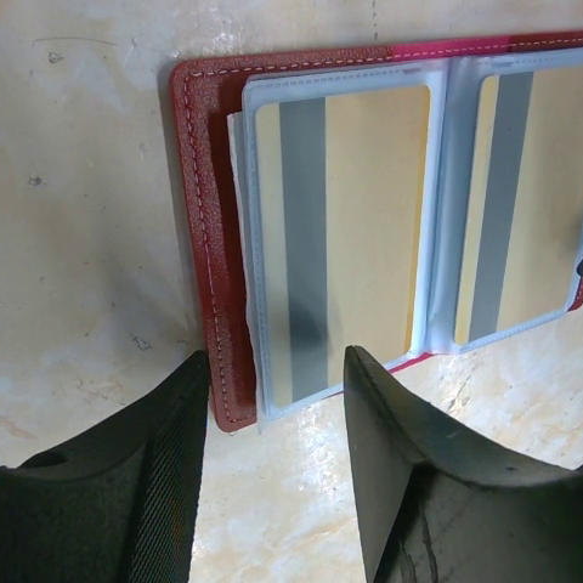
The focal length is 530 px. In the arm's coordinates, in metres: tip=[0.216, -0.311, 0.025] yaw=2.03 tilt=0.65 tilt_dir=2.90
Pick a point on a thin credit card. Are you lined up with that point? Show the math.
Thin credit card: pixel (544, 106)
Where the gripper would land if lowered vertically: (279, 359)
Offset right in the image ≈ 0.086 m
Offset up in the image ≈ 0.068 m
Image right, in the arm's axes = (cos(yaw), sin(yaw)) = (cos(2.03), sin(2.03)) = (-0.443, 0.896)
Image up, in the arm's axes = (-sin(yaw), cos(yaw)) = (-0.896, -0.443)
Move = offset right × image right + offset up × image up = 0.086 × (-0.443, 0.896) + 0.068 × (-0.896, -0.443) = (-0.099, 0.047) m
Target = tip + move = (0.216, -0.311) + (-0.099, 0.047) = (0.117, -0.264) m
Distance to move = √((-0.099)² + 0.047²) = 0.110 m
Lined up (within 0.02 m)? 0.110 ≥ 0.02, so no
